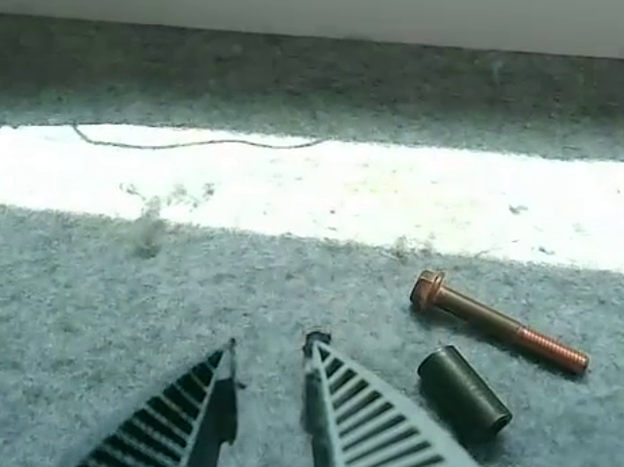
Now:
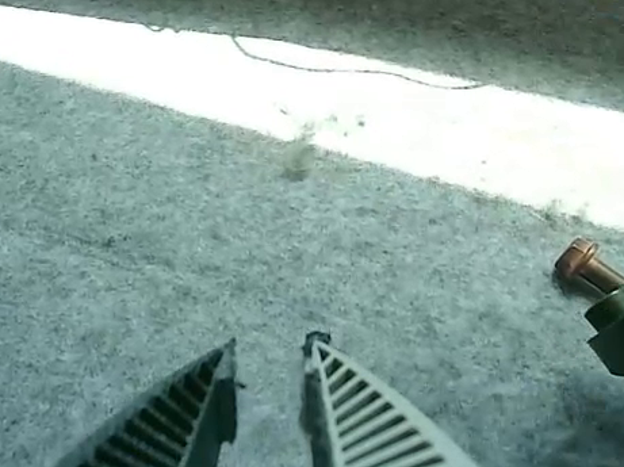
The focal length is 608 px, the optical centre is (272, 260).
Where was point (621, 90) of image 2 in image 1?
[448, 128]
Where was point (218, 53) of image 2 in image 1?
[60, 143]
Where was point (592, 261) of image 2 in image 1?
[441, 290]
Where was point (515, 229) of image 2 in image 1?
[369, 271]
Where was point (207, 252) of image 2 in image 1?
[59, 346]
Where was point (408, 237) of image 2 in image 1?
[266, 296]
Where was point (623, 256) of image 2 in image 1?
[472, 280]
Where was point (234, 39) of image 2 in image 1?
[76, 128]
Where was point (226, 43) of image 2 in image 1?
[68, 133]
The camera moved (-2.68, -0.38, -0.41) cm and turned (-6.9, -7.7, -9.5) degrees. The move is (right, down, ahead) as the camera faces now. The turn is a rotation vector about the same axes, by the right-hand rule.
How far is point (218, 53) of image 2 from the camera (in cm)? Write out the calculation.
Same point in image 1: (60, 143)
Lens distortion: small
Without the rotation = (60, 143) rotated by (6.9, 7.7, 9.5) degrees = (170, 44)
Parallax in x = 170 − 218 = -48 px
Pixels from centre = 170 − 272 = -102 px
Depth = (focal length × move right − pixels from centre × move ahead) / parallax = (608 × (-2.68) − (-102) × (-0.41)) / (-48) = (-1629.44 − 41.82) / (-48) = -1671.26 / (-48) = 34.8 cm
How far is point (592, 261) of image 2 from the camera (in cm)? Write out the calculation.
Same point in image 1: (441, 290)
Lens distortion: small
Without the rotation = (441, 290) rotated by (6.9, 7.7, 9.5) degrees = (531, 252)
Parallax in x = 531 − 592 = -61 px
Pixels from centre = 531 − 272 = 259 px
Depth = (focal length × move right − pixels from centre × move ahead) / parallax = (608 × (-2.68) − 259 × (-0.41)) / (-61) = (-1629.44 − (-106.19)) / (-61) = -1523.25 / (-61) = 25.0 cm
